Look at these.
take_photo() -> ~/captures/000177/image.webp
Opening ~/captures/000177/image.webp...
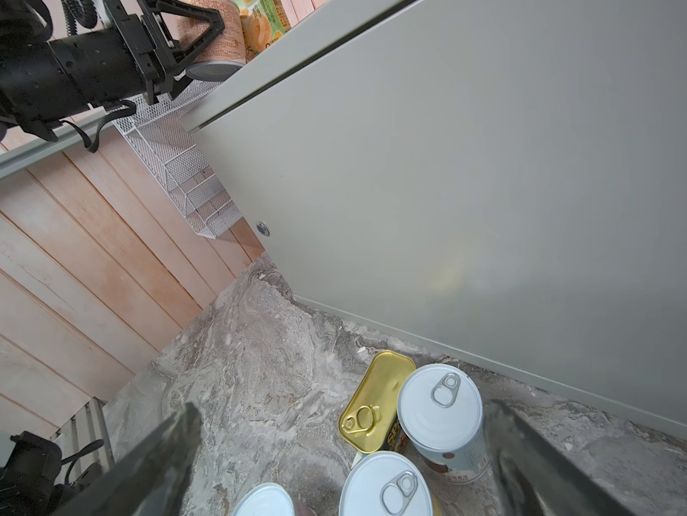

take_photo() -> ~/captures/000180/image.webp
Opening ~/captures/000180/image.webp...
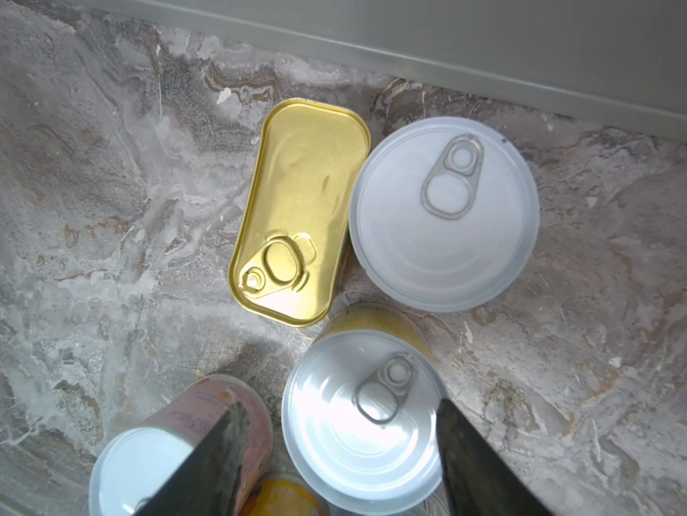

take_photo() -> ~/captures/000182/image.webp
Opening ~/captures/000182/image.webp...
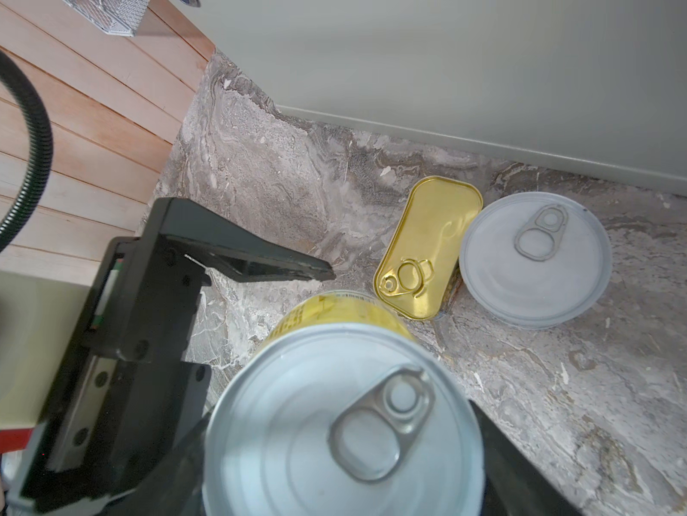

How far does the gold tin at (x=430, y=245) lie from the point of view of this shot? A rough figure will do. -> The gold tin at (x=430, y=245) sits about 22 cm away.
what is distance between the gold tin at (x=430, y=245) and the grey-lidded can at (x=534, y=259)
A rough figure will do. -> It's about 7 cm.
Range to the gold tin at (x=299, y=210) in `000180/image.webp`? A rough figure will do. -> The depth is 14 cm.
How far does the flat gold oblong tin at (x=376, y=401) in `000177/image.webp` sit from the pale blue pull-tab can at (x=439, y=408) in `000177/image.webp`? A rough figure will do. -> About 7 cm, straight-line.
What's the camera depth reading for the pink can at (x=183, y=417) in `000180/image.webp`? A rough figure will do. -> About 15 cm from the camera.
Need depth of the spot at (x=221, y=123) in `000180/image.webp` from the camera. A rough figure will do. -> Maybe 20 cm.
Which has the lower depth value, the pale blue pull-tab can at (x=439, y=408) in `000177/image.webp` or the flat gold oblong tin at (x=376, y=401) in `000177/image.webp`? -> The pale blue pull-tab can is in front.
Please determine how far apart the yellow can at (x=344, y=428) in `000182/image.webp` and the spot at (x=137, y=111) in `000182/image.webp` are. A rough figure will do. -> About 71 cm apart.
